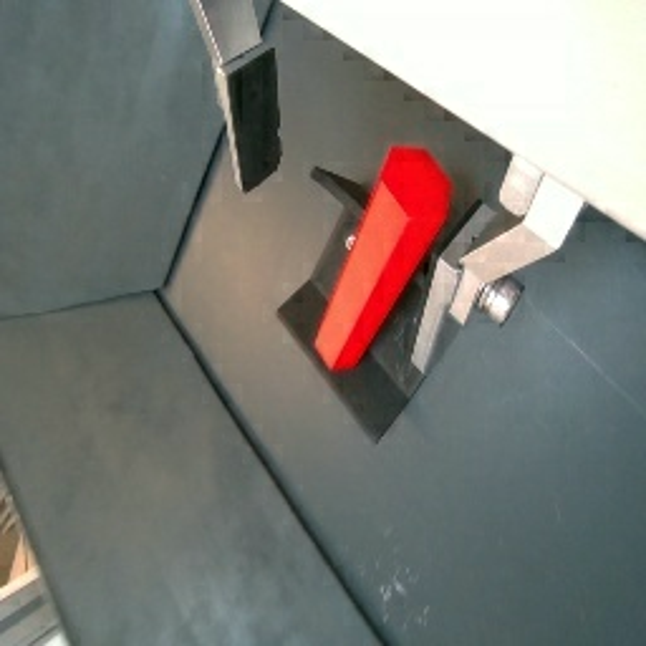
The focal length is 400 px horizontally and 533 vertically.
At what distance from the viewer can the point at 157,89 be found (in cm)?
38.0

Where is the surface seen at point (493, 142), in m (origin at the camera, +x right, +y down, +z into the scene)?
(0.127, -0.097, 0.281)

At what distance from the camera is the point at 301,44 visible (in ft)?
1.162

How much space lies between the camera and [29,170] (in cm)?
40.4

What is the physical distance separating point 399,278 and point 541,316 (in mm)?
116

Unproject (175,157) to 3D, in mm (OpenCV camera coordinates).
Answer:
(-146, -129, 408)

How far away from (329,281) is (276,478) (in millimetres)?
168

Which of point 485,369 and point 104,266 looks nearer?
point 485,369

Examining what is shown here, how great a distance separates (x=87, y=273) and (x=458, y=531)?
439mm

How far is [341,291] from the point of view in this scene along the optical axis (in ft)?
0.872

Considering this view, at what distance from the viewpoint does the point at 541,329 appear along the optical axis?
27.4 centimetres

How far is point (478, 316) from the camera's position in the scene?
29.6 cm

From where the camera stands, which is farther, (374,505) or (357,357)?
(374,505)

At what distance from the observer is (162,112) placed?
1.276 ft

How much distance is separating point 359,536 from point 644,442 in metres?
0.223

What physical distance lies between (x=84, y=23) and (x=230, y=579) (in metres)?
0.406

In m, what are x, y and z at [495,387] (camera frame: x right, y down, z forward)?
(0.134, 0.036, 0.292)

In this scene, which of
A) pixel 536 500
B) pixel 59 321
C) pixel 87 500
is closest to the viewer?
pixel 536 500

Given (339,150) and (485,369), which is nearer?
(485,369)

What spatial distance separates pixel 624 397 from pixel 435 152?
18.0 centimetres

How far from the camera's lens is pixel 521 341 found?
0.923 ft

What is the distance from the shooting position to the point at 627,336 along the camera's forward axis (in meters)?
0.250

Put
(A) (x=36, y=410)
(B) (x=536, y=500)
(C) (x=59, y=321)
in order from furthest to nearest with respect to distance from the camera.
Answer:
(C) (x=59, y=321), (A) (x=36, y=410), (B) (x=536, y=500)
